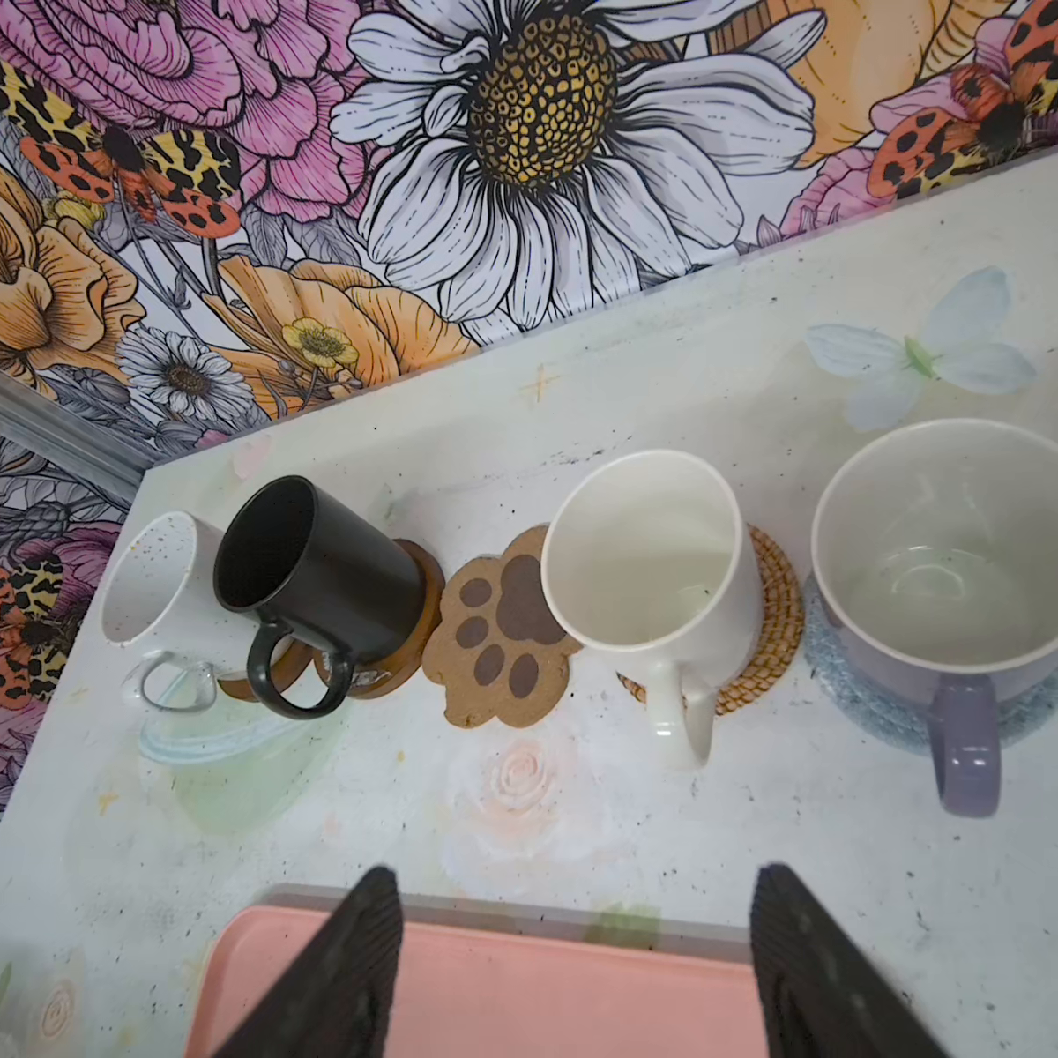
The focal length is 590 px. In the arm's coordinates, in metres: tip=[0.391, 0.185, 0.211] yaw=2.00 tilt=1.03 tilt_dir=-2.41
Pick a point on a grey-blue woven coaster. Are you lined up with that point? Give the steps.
Grey-blue woven coaster: at (865, 703)
Going straight down, the gripper lands at: (775, 897)
Error right in the image ~ 0.051 m
Error up in the image ~ 0.071 m
Image right, in the arm's axes = (cos(yaw), sin(yaw)) = (cos(2.00), sin(2.00)) = (-0.416, 0.909)
Image up, in the arm's axes = (-sin(yaw), cos(yaw)) = (-0.909, -0.416)
Move = error right * image right + error up * image up = 0.051 * (-0.416, 0.909) + 0.071 * (-0.909, -0.416) = (-0.086, 0.017) m
Goal = tip + move = (0.391, 0.185) + (-0.086, 0.017) = (0.305, 0.202) m
Length of the move = sqrt((-0.086)**2 + 0.017**2) = 0.088 m
Lined up (within 0.02 m)? 0.088 >= 0.02, so no
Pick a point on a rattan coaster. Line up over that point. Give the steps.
Rattan coaster: at (782, 597)
Going straight down, the gripper lands at: (775, 897)
Error right in the image ~ 0.024 m
Error up in the image ~ 0.125 m
Image right, in the arm's axes = (cos(yaw), sin(yaw)) = (cos(2.00), sin(2.00)) = (-0.416, 0.909)
Image up, in the arm's axes = (-sin(yaw), cos(yaw)) = (-0.909, -0.416)
Move = error right * image right + error up * image up = 0.024 * (-0.416, 0.909) + 0.125 * (-0.909, -0.416) = (-0.124, -0.030) m
Goal = tip + move = (0.391, 0.185) + (-0.124, -0.030) = (0.267, 0.155) m
Length of the move = sqrt((-0.124)**2 + (-0.030)**2) = 0.128 m
Lined up to begin with (within 0.02 m)? 0.128 >= 0.02, so no
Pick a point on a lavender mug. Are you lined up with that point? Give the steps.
Lavender mug: at (935, 592)
Going straight down, the gripper lands at: (775, 897)
Error right in the image ~ 0.090 m
Error up in the image ~ 0.113 m
Image right, in the arm's axes = (cos(yaw), sin(yaw)) = (cos(2.00), sin(2.00)) = (-0.416, 0.909)
Image up, in the arm's axes = (-sin(yaw), cos(yaw)) = (-0.909, -0.416)
Move = error right * image right + error up * image up = 0.090 * (-0.416, 0.909) + 0.113 * (-0.909, -0.416) = (-0.140, 0.035) m
Goal = tip + move = (0.391, 0.185) + (-0.140, 0.035) = (0.251, 0.220) m
Length of the move = sqrt((-0.140)**2 + 0.035**2) = 0.144 m
Lined up (within 0.02 m)? 0.144 >= 0.02, so no
